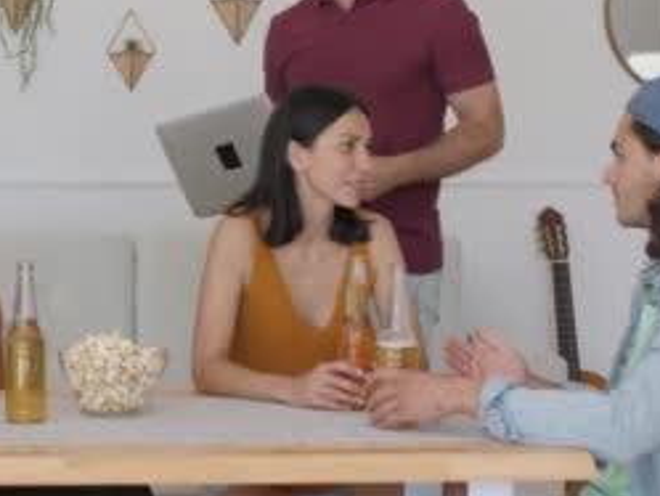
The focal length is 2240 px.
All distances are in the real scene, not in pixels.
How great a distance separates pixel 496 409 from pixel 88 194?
119 inches

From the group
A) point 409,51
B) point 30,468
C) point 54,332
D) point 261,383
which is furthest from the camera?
point 54,332

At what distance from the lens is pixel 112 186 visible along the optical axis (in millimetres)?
5747

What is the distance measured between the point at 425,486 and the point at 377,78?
1057 mm

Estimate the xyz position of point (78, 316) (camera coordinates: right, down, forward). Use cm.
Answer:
(-59, 16, 521)

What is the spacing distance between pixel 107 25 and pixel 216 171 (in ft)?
5.36

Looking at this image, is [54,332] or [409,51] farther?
[54,332]

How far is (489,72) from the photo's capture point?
4.19 m

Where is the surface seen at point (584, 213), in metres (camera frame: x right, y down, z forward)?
(0.66, -0.09, 5.91)

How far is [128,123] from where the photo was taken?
5.76m

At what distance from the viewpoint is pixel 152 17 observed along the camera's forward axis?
574cm

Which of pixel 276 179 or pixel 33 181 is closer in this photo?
pixel 276 179

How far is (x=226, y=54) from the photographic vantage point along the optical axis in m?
5.75

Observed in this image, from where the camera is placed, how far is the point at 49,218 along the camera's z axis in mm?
5739

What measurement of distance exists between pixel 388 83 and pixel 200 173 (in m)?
0.39

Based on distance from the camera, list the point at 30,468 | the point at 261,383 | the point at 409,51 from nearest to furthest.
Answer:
1. the point at 30,468
2. the point at 261,383
3. the point at 409,51

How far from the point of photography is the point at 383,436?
9.35 ft

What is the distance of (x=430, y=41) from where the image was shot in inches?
163

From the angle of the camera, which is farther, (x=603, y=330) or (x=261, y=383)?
(x=603, y=330)

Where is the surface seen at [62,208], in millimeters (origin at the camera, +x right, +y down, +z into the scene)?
(-688, -102, 5742)

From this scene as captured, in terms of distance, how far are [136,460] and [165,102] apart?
3.15 metres

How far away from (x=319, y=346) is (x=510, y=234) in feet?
8.24

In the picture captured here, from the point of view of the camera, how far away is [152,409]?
3.09 m
